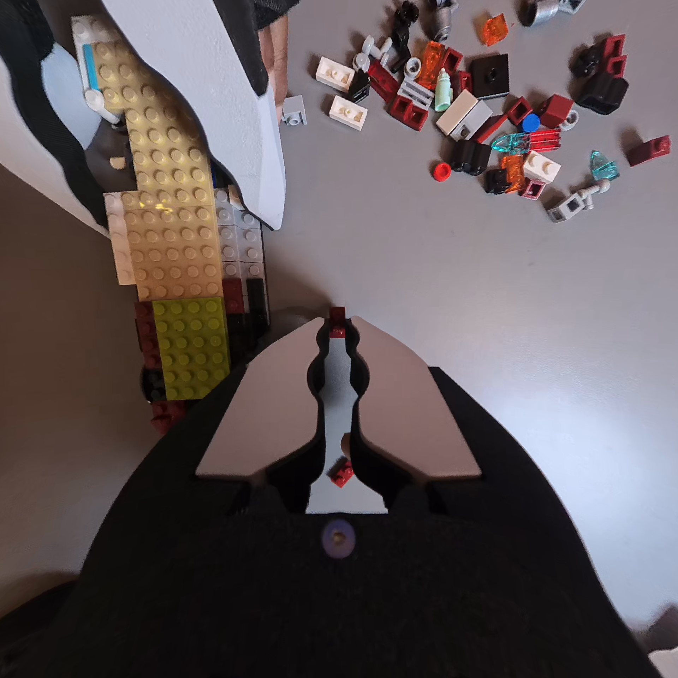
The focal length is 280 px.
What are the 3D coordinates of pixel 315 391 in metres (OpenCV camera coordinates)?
(-0.008, 0.019, 0.102)

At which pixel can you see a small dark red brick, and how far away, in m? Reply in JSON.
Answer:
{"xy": [337, 322], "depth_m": 0.144}

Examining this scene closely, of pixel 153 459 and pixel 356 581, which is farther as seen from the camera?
pixel 153 459

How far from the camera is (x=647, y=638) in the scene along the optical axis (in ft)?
0.600

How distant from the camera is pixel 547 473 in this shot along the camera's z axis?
0.166 metres

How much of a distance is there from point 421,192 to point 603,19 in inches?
4.18

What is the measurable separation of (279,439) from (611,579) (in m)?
0.245

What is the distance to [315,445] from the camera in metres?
0.070

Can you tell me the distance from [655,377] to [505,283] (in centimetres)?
9.9

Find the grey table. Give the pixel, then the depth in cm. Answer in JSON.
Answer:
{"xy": [477, 330], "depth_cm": 15.3}

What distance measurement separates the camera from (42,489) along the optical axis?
0.566ft

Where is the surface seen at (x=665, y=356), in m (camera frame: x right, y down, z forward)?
(0.176, 0.010, 0.153)

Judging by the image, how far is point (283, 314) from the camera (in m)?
0.154

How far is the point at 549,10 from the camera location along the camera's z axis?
122 millimetres

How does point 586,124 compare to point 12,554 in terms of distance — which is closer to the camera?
point 586,124

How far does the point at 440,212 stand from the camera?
14.4 cm

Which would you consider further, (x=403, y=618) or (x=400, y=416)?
(x=400, y=416)

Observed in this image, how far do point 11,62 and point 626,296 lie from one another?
26.1cm

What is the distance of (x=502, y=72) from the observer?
5.09 inches
